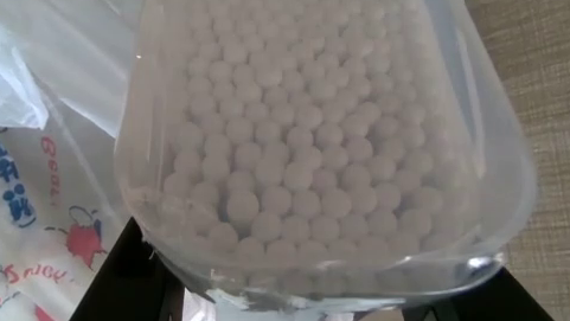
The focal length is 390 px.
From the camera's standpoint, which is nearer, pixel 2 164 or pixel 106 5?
pixel 106 5

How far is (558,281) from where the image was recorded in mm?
202

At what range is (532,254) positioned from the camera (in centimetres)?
20.2

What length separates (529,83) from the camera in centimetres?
18.1

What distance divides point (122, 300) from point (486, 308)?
7.1 centimetres

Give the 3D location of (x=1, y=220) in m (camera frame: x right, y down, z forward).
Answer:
(-0.235, 0.050, 0.290)

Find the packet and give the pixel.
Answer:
(320,143)

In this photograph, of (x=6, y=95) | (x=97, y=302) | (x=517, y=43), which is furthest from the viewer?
(x=6, y=95)

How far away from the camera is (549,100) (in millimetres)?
180

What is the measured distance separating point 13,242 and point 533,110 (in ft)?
1.202

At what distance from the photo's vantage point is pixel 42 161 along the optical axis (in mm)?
299

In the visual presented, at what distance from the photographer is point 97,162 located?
0.282 m

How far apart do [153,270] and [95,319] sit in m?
0.015

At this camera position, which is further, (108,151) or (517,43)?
(108,151)

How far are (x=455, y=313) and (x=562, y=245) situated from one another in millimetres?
159

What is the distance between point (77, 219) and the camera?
0.308 meters

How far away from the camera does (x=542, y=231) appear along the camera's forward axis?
197mm

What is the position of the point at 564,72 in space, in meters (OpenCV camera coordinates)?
(0.118, -0.037, 0.176)
